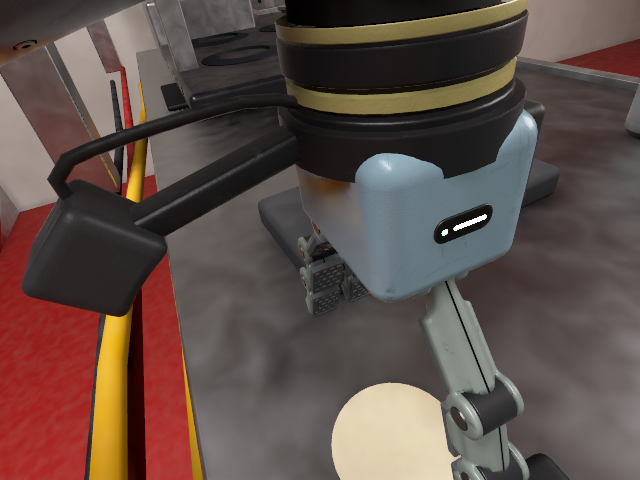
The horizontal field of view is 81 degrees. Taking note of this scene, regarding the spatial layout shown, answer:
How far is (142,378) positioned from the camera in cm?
42.7

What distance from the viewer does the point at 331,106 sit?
0.088 meters

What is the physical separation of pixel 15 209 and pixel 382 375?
3192mm

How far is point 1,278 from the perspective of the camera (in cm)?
203.3

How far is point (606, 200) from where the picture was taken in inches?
17.80

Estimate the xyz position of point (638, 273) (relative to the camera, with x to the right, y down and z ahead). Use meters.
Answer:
(0.304, 0.032, 0.356)

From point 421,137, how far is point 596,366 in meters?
0.305

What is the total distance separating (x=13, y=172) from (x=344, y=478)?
314.4cm

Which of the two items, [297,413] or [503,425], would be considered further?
[297,413]

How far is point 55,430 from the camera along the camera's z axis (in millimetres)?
1280

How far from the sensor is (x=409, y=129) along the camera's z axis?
84 mm

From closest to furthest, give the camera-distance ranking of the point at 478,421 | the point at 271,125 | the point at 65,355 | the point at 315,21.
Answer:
the point at 315,21
the point at 478,421
the point at 271,125
the point at 65,355

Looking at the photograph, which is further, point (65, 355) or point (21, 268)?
point (21, 268)

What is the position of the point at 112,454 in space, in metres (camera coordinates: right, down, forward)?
(-0.172, 0.178, 0.308)

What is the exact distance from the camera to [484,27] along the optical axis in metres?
0.077

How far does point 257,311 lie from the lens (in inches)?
14.83

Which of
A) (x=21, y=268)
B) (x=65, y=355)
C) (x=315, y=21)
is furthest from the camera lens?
(x=21, y=268)

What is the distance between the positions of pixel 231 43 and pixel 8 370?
5.148ft

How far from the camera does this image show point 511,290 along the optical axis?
35.8 centimetres

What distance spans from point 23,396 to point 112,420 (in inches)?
58.57

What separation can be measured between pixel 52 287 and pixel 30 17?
53mm

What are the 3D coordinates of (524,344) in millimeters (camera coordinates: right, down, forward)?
(170, 87, 310)

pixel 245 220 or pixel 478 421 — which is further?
pixel 245 220
